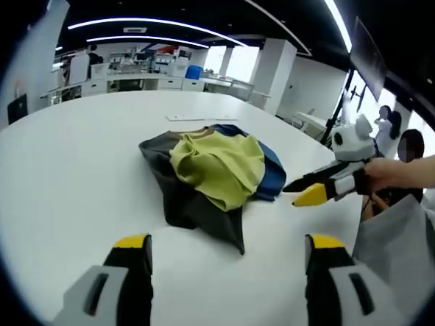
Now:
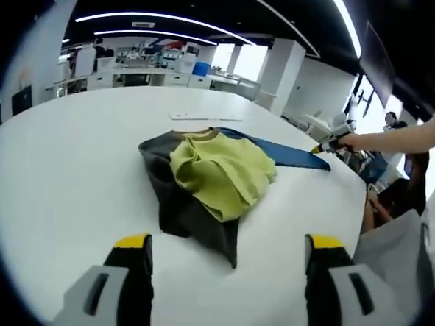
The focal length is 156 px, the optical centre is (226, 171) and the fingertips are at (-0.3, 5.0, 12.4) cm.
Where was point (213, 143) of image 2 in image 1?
[210, 139]
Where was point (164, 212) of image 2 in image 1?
[169, 205]
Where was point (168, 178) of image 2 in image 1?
[170, 173]
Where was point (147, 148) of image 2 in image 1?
[147, 147]
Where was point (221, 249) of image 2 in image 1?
[227, 238]
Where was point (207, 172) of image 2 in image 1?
[206, 165]
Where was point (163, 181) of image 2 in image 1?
[165, 175]
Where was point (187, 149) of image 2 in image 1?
[185, 146]
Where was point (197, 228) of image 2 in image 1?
[202, 219]
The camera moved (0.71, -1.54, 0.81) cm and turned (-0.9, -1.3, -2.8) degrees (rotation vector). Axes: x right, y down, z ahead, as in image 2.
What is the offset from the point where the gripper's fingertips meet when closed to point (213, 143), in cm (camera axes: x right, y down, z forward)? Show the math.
In image 1: (210, 139)
Lens distortion: small
Without the rotation = (210, 139) rotated by (0.9, 1.3, 2.8) degrees = (215, 136)
Disparity in y = 136 - 143 = -7 px, too small to triangulate
Depth ≈ 26.4 cm
Right of the camera = (x - centre x) · depth / focal length = (213 - 226) · 26.4 / 156 = -2.2 cm
Down from the camera = (y - centre y) · depth / focal length = (143 - 171) · 26.4 / 156 = -4.7 cm
From the fingertips = (right, down, depth) - fingertips = (-2.2, -4.7, 26.4) - (-0.3, 5.0, 12.4) = (-1.9, -9.7, 14.0) cm
Between the fingers? no
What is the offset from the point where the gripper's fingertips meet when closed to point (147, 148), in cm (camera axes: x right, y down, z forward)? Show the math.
In image 1: (147, 147)
Lens distortion: small
Without the rotation = (147, 147) rotated by (0.9, 1.3, 2.8) degrees = (152, 141)
Disparity in y = 141 - 148 = -7 px, too small to triangulate
Depth ≈ 27.8 cm
Right of the camera ≈ -15.7 cm
Down from the camera ≈ -4.5 cm
From the fingertips = (right, down, depth) - fingertips = (-15.7, -4.5, 27.8) - (-0.3, 5.0, 12.4) = (-15.4, -9.5, 15.4) cm
Between the fingers? no
